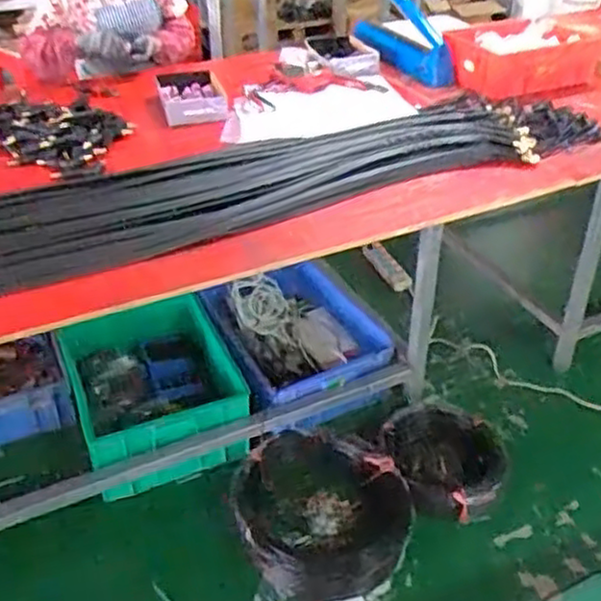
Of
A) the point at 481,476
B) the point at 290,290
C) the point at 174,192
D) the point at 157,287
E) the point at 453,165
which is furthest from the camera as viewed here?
the point at 290,290

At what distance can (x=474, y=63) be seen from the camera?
84.77 inches

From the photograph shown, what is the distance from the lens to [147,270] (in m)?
1.34

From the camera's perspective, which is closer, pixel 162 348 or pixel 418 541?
pixel 418 541

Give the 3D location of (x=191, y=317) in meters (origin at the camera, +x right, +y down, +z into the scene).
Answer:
(-0.319, 0.049, 2.098)

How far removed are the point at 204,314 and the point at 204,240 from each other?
69.8 cm

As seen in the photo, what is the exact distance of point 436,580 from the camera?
164.2 centimetres

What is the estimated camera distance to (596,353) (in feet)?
7.42

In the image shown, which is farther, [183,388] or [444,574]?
[183,388]

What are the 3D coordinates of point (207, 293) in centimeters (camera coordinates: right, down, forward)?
(-28.4, -2.2, 217.1)

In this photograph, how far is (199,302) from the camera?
211.6cm

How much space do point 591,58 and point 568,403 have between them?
3.458 ft

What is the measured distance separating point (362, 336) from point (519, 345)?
1.637 feet

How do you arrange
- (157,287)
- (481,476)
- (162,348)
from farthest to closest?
(162,348)
(481,476)
(157,287)

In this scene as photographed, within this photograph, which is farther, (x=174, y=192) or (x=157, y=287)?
(x=174, y=192)

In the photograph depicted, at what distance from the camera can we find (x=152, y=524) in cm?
171.8

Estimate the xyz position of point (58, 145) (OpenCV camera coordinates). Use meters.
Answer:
(-0.625, -0.400, 1.813)

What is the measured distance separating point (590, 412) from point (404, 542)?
754mm

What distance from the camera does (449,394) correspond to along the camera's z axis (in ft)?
7.02

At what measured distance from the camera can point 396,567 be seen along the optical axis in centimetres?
166.0

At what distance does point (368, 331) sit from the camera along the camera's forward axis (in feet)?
7.47

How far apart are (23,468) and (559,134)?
5.331 feet

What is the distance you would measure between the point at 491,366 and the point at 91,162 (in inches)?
53.62
